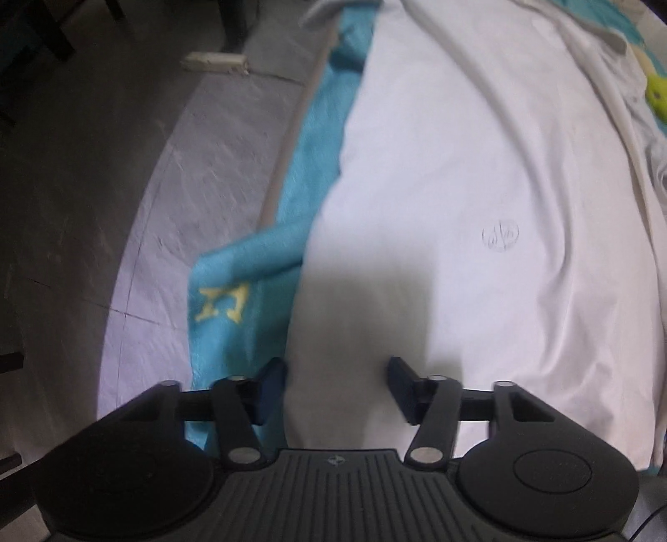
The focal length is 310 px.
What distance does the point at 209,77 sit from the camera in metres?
0.68

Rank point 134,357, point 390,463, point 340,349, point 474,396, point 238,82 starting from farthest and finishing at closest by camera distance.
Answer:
point 238,82
point 134,357
point 340,349
point 474,396
point 390,463

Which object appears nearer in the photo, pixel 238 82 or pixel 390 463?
pixel 390 463

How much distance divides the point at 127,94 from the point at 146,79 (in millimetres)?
76

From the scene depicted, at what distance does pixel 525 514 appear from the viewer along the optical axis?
37 mm

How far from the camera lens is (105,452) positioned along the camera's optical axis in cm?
4.9

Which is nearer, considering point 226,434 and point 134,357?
point 226,434

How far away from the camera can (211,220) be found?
63.0 cm

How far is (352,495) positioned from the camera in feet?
0.16

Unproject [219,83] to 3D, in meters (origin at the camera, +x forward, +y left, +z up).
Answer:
(0.675, 0.325, 0.582)

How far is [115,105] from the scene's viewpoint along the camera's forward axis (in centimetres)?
64.2

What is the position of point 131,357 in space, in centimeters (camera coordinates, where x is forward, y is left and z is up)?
(58.6, 46.9, -15.1)

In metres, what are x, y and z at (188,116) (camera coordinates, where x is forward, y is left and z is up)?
(0.656, 0.392, 0.464)

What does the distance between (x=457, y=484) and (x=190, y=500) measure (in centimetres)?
5.2

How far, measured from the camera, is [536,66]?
16.9 centimetres

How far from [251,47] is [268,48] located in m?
0.06

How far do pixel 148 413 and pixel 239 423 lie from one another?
3.2 centimetres

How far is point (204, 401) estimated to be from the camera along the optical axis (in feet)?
0.29

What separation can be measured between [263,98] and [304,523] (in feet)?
2.82

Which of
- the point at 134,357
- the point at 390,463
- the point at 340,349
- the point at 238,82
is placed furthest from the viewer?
the point at 238,82

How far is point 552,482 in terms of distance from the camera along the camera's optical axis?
4.3 centimetres

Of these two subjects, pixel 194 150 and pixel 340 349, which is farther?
pixel 194 150

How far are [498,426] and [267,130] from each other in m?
0.77
